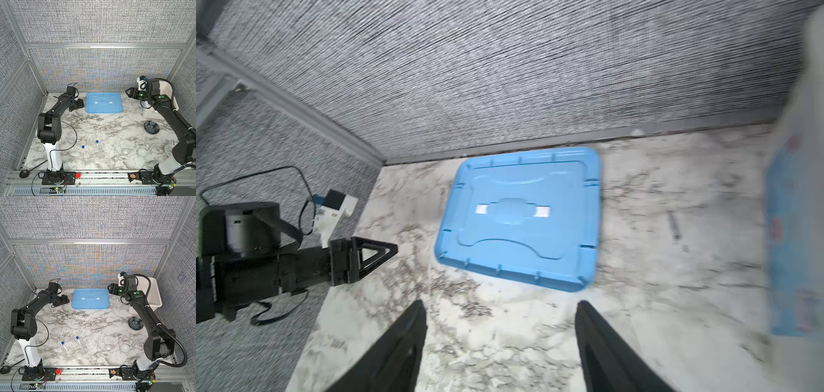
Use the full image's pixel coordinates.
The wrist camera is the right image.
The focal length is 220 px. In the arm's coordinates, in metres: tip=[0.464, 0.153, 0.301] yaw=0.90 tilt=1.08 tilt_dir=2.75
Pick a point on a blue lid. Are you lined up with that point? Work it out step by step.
Blue lid: pixel (522, 217)
Spot straight below the gripper: (590, 325)
Gap right in the image ≈ -0.089 m
Gap up in the image ≈ 0.171 m
Image right, in the arm's axes = (cos(yaw), sin(yaw)) = (cos(0.90), sin(0.90)) = (0.622, 0.783)
Image up, in the arm's axes = (-sin(yaw), cos(yaw)) = (-0.783, 0.622)
Move = gap right · image right + gap up · image up = -0.089 · (0.622, 0.783) + 0.171 · (-0.783, 0.622) = (-0.189, 0.037) m
New position = tip + move = (0.464, 0.153) + (-0.189, 0.037) = (0.275, 0.190) m
Distance to move = √((-0.189)² + 0.037²) = 0.193 m
Lined up (within 0.02 m)? 0.193 ≥ 0.02, so no
